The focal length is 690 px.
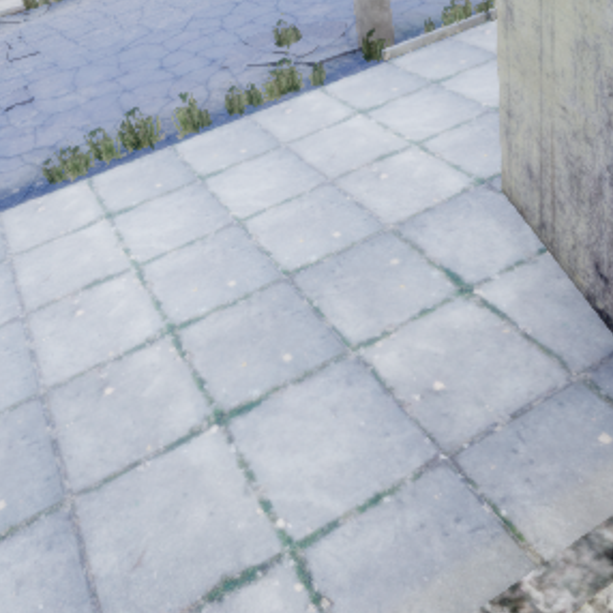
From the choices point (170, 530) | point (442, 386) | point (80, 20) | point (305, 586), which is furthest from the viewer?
point (80, 20)

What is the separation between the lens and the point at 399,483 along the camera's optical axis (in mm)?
4102

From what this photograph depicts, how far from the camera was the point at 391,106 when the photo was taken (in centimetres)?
750

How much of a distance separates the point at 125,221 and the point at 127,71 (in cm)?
429

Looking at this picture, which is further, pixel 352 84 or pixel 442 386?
pixel 352 84

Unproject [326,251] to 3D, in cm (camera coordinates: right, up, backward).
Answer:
(16, 50, -573)

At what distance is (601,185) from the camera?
3.99m

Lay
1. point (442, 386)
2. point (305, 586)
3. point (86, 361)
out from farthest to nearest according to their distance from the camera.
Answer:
point (86, 361), point (442, 386), point (305, 586)

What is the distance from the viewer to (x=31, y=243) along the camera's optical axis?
6598mm

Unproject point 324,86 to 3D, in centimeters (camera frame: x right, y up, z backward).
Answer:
(23, 276, -818)

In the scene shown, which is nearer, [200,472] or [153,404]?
[200,472]

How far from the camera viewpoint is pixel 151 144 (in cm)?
764

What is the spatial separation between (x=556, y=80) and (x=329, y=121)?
366 centimetres

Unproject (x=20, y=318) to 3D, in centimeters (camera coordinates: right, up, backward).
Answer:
(-240, -6, -575)

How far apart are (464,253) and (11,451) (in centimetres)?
353

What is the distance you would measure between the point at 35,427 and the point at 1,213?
10.7 feet

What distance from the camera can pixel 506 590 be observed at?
3613 mm

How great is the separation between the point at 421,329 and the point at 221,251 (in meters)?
1.96

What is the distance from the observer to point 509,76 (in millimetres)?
4847

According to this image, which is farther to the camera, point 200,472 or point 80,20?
point 80,20

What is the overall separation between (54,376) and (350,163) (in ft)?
11.1

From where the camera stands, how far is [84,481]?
14.6ft

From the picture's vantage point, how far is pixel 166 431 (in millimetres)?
4623
